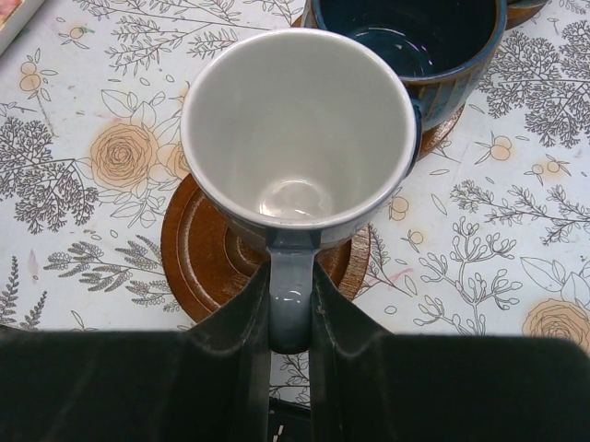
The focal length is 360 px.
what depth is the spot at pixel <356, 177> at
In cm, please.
13.2 cm
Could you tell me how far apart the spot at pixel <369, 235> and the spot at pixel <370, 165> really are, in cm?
7.5 cm
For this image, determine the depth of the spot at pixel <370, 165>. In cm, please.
12.2 cm
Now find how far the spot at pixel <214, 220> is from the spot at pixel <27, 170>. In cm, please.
12.0 cm
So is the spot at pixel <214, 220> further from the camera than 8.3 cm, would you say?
Yes
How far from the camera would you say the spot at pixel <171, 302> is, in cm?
19.4 cm
